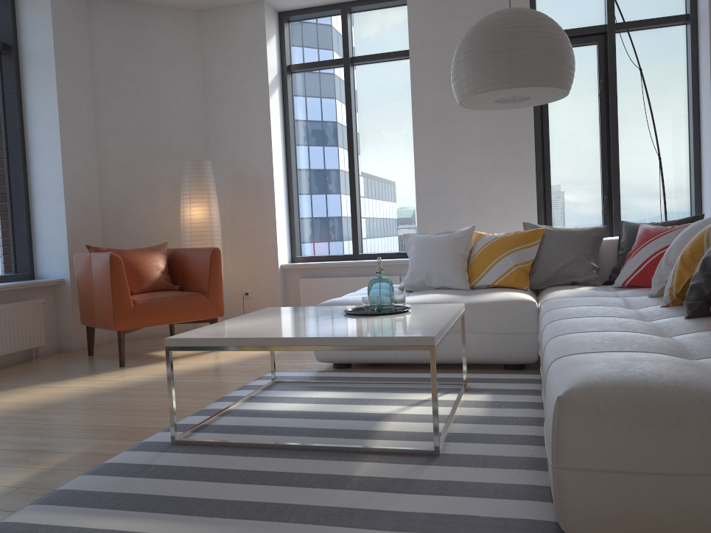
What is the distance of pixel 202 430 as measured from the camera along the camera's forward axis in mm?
2811

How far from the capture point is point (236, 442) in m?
2.56

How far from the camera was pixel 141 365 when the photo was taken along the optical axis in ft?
14.8

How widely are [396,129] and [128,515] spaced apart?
477 centimetres

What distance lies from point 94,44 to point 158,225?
64.6 inches

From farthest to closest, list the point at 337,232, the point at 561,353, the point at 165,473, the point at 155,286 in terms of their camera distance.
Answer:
1. the point at 337,232
2. the point at 155,286
3. the point at 165,473
4. the point at 561,353

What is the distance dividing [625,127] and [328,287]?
292cm

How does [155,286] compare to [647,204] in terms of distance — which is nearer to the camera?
[155,286]

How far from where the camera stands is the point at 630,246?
418 centimetres

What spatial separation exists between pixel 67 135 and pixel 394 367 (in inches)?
131

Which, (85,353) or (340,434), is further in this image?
(85,353)

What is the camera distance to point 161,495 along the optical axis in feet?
6.87

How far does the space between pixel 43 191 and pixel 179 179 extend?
1.18 meters

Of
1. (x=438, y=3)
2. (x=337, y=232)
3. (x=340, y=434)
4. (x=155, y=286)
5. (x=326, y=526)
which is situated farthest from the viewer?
(x=337, y=232)

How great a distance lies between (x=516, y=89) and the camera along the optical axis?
3051 mm

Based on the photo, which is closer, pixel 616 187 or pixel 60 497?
pixel 60 497

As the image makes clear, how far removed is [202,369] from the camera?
4.28 metres

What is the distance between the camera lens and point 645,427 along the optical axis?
1.52 meters

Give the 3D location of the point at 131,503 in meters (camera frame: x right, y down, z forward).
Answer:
(-0.70, 0.74, 2.04)

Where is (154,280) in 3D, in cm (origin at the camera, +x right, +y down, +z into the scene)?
(-151, 10, 490)

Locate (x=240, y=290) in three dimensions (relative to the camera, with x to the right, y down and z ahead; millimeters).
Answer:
(-1080, 225, 6120)

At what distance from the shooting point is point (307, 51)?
20.7ft

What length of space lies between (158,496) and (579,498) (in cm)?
129
